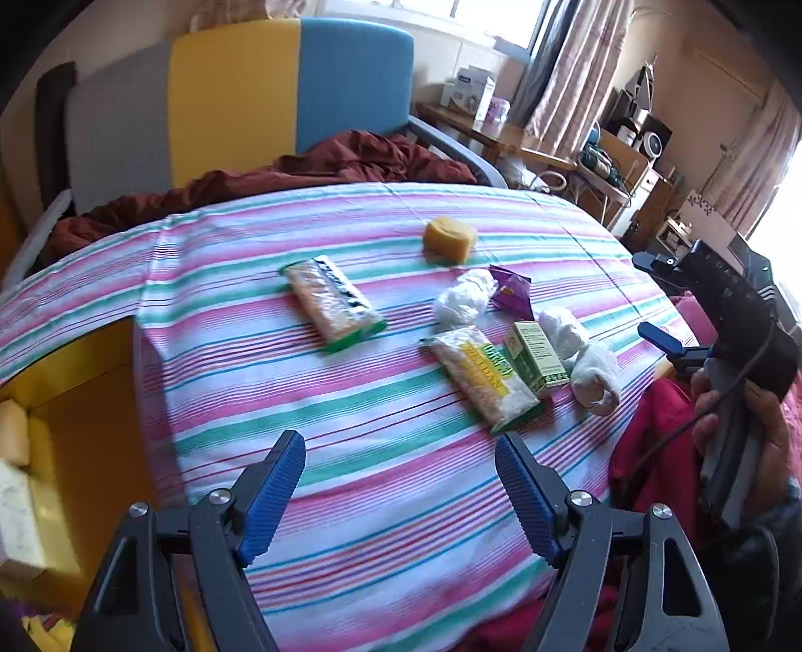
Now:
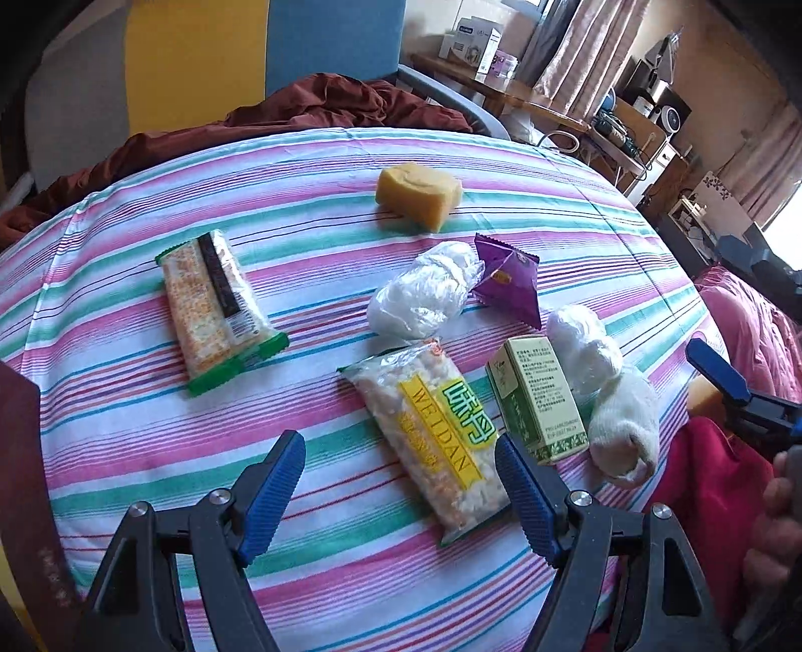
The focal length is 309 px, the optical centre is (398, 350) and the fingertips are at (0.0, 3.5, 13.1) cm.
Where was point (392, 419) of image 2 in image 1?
[456, 363]
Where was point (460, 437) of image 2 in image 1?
[494, 371]
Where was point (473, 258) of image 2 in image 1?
[491, 279]
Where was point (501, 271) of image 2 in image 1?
[507, 287]
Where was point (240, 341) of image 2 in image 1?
[363, 321]
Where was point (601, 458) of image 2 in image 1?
[579, 393]
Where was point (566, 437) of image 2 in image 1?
[554, 373]
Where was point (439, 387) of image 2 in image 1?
[480, 346]
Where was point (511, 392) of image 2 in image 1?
[518, 354]
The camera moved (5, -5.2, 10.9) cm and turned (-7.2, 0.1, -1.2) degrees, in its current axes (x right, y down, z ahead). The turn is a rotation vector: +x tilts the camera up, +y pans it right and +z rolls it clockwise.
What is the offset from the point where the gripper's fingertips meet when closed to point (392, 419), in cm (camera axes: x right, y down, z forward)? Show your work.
Same point in image 1: (456, 363)
Lens distortion: small
Without the rotation = (456, 363) rotated by (7.2, -0.1, 1.2) degrees = (456, 325)
Disparity in y = 325 − 419 = -94 px
Pixels from centre = 325 − 350 = -25 px
Depth = (focal length × move down − pixels from centre × move ahead) ÷ disparity = (309 × (-5.2) − (-25) × 10.9) ÷ (-94) = (-1606.8 − (-272.5)) ÷ (-94) = -1334.3 ÷ (-94) = 14.2 cm
Right of the camera = (x − centre x) × depth ÷ focal length = (392 − 398) × 14.2 ÷ 309 = -0.3 cm
Down from the camera = (y − centre y) × depth ÷ focal length = (419 − 350) × 14.2 ÷ 309 = 3.2 cm
From the fingertips = (right, down, depth) − fingertips = (-0.3, 3.2, 14.2) − (0.0, 3.5, 13.1) = (-0.3, -0.3, 1.1) cm
Is that point where the fingertips would close? maybe
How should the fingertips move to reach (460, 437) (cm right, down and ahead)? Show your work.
Same point in image 1: (494, 371)
Lens distortion: small
Without the rotation = (494, 371) rotated by (7.2, -0.1, 1.2) degrees = (493, 334)
Disparity in y = 334 − 437 = -103 px
Pixels from centre = 334 − 350 = -16 px
Depth = (focal length × move down − pixels from centre × move ahead) ÷ disparity = (309 × (-5.2) − (-16) × 10.9) ÷ (-103) = (-1606.8 − (-174.4)) ÷ (-103) = -1432.4 ÷ (-103) = 13.9 cm
Right of the camera ≈ 2.9 cm
Down from the camera ≈ 4.1 cm
From the fingertips = (right, down, depth) − fingertips = (2.9, 4.1, 13.9) − (0.0, 3.5, 13.1) = (2.9, 0.6, 0.8) cm
Is that point where the fingertips would close? maybe
